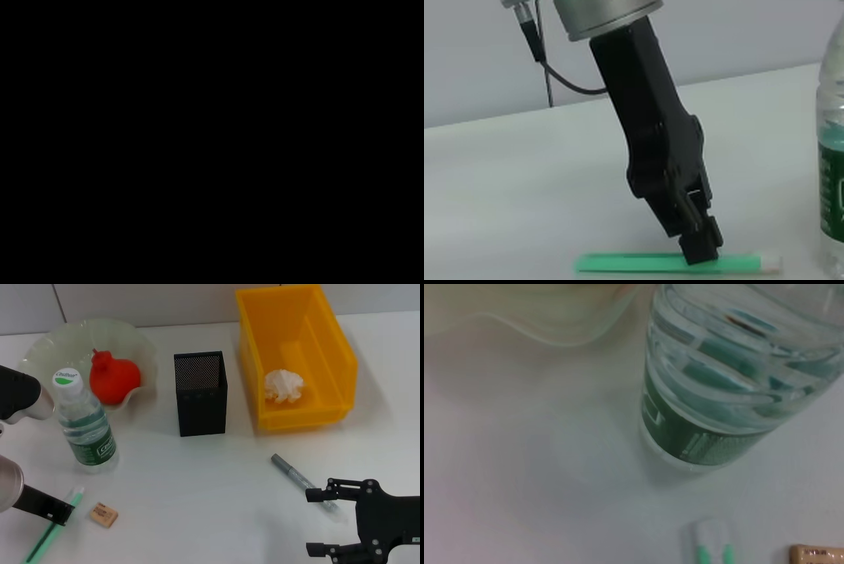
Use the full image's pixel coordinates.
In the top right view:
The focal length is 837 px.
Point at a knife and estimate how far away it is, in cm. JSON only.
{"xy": [624, 262], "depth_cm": 51.4}
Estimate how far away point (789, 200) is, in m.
0.602
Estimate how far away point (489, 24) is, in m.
0.869
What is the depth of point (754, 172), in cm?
66.3
